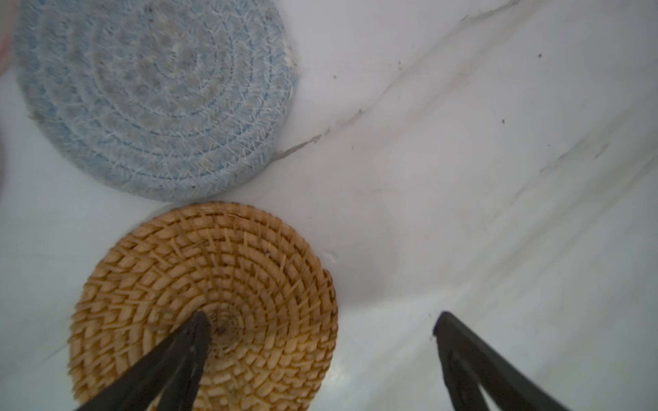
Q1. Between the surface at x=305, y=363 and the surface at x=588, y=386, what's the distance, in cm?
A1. 18.8 centimeters.

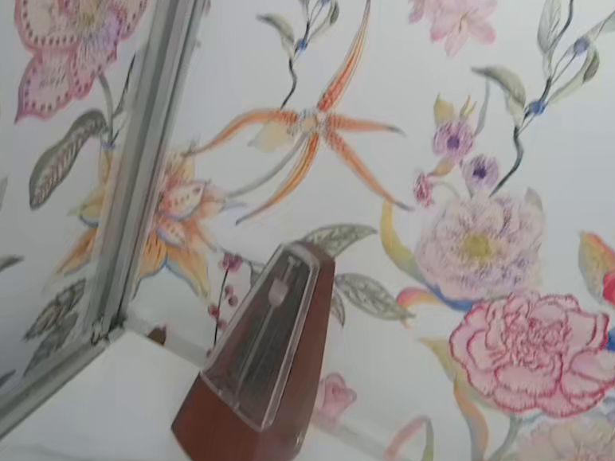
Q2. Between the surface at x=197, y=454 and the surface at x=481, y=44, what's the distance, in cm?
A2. 42.6 centimeters.

